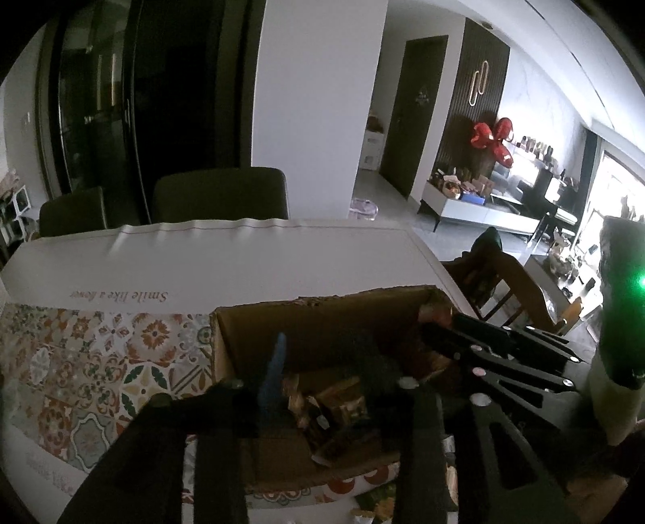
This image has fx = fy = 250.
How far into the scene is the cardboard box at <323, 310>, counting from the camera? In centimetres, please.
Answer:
22.2cm
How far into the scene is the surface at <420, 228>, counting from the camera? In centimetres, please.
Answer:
221.3cm
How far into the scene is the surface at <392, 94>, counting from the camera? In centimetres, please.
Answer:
264.1cm
